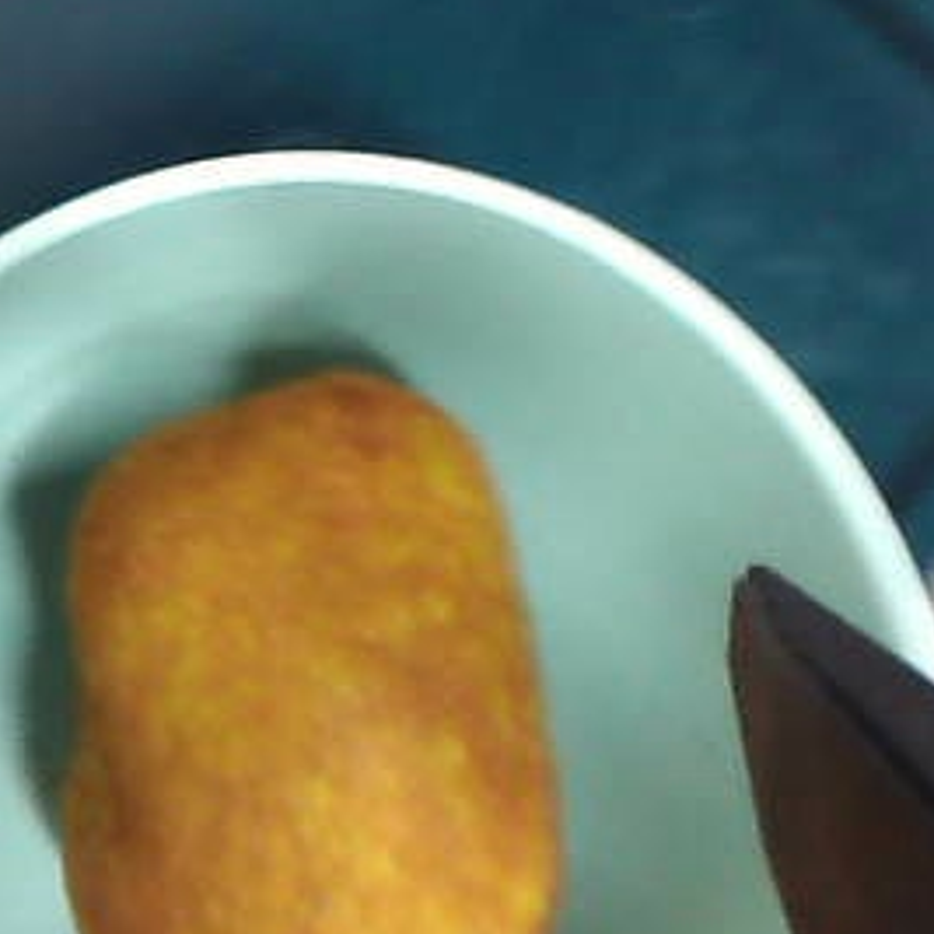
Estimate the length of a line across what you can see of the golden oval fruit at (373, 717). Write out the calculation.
True size ≈ 5.2 cm
Edge pixels: (75, 717), (543, 717)
Apparent size = 543 − 75 = 468 px
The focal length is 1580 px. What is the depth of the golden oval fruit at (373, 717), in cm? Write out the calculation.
Distance = focal length × true size / apparent size = 1580 × 5.2 / 468 = 17.6 cm
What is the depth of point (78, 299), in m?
0.176
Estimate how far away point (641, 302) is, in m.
0.171
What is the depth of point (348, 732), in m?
0.160
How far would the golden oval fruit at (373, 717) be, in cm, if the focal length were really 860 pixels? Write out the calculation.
Distance = focal length × true size / apparent size = 860 × 5.2 / 468 = 9.6 cm
